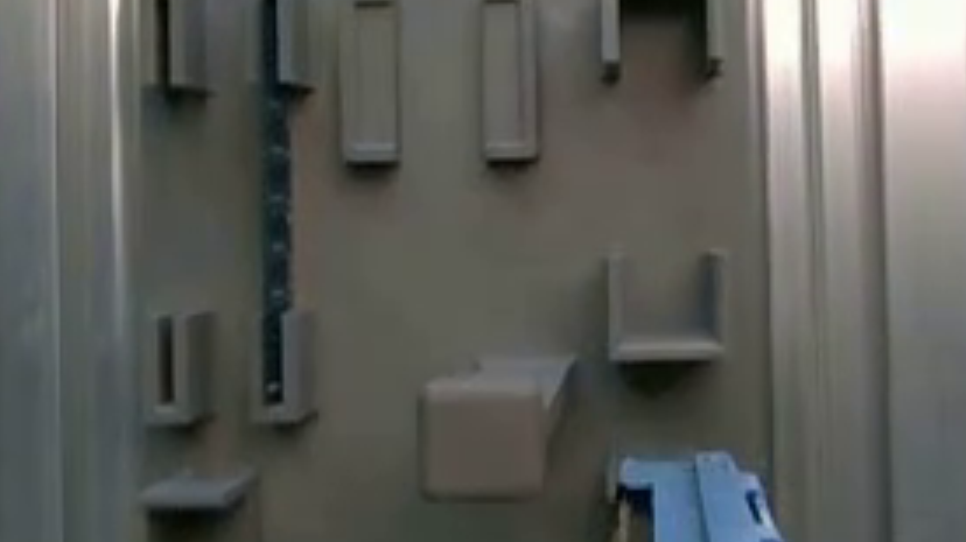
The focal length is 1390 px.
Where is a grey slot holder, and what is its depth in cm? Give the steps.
Pixel: (341, 449)
Edges: (134, 265), (764, 265)
Size in the image = 764 − 134 = 630 px
Real size ≈ 21.3 cm
Depth = focal length × real size ÷ size in the image = 1390 × 21.3 ÷ 630 = 47.0 cm
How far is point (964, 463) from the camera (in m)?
0.469
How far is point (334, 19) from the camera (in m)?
0.466
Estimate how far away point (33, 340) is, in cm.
47.6
